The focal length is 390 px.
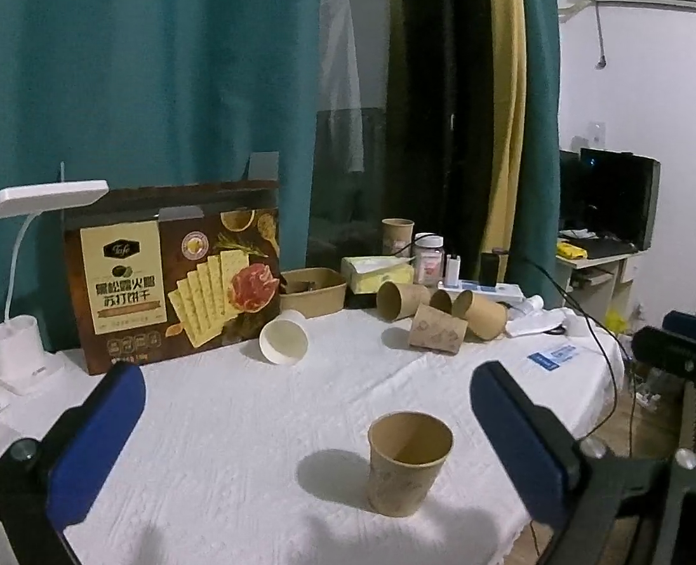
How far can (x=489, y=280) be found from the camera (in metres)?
0.82

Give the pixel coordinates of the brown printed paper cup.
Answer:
(409, 463)

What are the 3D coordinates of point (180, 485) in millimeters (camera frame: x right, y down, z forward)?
(-157, 205, 321)

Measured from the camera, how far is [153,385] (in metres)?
0.47

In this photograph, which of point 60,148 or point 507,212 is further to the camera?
point 507,212

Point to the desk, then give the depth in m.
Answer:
(247, 549), 0.267 m

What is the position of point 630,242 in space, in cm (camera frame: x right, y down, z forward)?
(139.1, -15.7, 153.5)

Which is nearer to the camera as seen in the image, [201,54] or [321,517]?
[321,517]

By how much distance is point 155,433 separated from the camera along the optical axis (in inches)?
15.13

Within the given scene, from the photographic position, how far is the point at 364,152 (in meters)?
1.53

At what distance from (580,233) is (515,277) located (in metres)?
0.64

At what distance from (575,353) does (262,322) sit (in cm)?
54.6

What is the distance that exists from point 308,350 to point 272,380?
10.0 centimetres

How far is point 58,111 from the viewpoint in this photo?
408 mm

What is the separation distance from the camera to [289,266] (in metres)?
0.78

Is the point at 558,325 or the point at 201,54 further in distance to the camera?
the point at 558,325

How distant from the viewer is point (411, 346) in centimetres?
63.6

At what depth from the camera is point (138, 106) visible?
497 millimetres

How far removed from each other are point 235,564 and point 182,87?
0.67 meters
